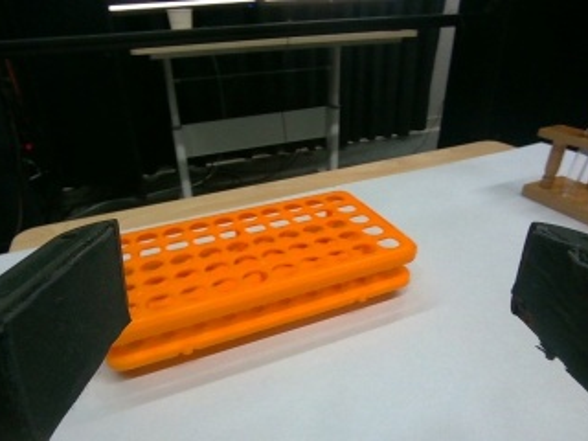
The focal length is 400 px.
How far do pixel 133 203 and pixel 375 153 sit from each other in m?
1.426

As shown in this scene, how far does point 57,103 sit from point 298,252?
5.856 ft

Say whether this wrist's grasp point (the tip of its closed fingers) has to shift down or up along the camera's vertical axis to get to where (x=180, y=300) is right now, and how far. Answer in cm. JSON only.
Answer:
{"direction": "down", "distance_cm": 4.7}

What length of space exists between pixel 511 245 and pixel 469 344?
162 mm

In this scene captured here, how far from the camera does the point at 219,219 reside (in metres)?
0.364

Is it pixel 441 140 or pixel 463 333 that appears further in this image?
pixel 441 140

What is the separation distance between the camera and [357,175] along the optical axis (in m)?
0.628

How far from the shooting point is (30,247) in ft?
1.469

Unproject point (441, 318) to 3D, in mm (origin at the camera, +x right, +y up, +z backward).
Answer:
(115, -77, -314)

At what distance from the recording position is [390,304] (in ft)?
1.082

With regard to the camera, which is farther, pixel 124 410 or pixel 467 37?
pixel 467 37

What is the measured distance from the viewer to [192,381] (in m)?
0.263

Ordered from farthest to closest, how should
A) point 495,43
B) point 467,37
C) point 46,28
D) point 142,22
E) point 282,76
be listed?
point 282,76, point 142,22, point 46,28, point 467,37, point 495,43

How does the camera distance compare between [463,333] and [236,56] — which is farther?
[236,56]

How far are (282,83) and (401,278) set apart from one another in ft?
6.504

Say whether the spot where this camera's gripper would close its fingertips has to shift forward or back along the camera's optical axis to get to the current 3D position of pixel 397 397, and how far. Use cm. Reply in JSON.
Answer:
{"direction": "forward", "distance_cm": 13.9}

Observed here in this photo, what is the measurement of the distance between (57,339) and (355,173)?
593 millimetres

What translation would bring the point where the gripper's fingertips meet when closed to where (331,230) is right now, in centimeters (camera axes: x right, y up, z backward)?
(2.5, -0.2, -22.8)

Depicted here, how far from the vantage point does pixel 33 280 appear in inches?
2.47

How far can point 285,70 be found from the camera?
211.3 centimetres

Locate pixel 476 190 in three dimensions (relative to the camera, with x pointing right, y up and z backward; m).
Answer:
(0.236, 0.039, -0.522)

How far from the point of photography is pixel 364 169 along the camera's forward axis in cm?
64.2

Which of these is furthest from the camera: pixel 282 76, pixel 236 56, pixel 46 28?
pixel 282 76

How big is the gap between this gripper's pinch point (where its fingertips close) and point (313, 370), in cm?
18.5

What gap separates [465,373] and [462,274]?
0.382 feet

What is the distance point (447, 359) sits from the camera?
0.278 m

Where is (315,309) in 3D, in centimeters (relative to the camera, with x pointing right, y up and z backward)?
(1.6, -6.7, -30.0)
